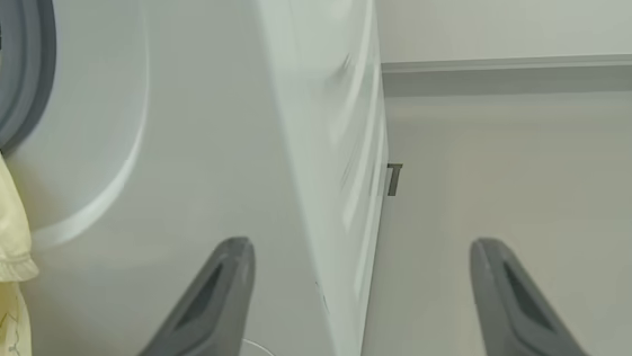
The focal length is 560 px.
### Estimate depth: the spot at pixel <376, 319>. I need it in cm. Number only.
57.1

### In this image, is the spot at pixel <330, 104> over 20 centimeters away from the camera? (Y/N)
Y

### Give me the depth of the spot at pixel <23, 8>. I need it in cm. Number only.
30.4

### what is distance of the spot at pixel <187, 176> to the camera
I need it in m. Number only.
0.330

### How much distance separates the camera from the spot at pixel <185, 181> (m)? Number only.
0.332

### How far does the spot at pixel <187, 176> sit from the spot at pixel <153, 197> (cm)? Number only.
3.0

